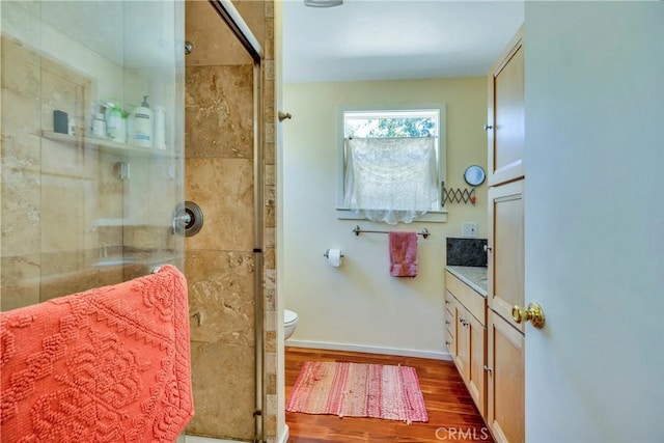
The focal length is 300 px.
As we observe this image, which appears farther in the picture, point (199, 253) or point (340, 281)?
point (340, 281)

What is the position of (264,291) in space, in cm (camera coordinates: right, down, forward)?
(-35, 35, 154)

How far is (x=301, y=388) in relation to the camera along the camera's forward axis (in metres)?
2.15

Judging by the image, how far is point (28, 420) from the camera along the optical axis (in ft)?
1.34

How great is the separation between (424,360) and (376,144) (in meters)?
1.94

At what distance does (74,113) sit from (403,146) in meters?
2.34

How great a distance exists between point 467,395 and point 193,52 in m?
2.70

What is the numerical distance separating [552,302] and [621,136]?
43 centimetres

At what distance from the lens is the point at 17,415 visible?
1.31 feet

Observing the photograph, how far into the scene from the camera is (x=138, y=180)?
876mm

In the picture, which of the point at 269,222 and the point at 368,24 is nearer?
the point at 269,222

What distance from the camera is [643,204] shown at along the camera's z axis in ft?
1.63

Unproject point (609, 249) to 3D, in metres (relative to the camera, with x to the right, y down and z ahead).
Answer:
(0.52, 0.05, 0.57)

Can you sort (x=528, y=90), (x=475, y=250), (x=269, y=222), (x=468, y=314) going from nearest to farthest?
(x=528, y=90), (x=269, y=222), (x=468, y=314), (x=475, y=250)

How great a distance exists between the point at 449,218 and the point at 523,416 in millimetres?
1699

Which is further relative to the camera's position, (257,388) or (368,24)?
(368,24)

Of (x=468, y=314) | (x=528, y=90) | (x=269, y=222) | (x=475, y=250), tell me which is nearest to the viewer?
(x=528, y=90)

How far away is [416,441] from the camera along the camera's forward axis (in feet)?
5.47

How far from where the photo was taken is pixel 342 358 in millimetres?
2639

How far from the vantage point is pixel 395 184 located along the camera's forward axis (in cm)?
270

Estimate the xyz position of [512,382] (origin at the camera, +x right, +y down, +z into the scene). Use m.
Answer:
(0.77, 0.69, 1.30)

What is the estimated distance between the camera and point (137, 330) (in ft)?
1.88

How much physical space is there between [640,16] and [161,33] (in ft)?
3.86
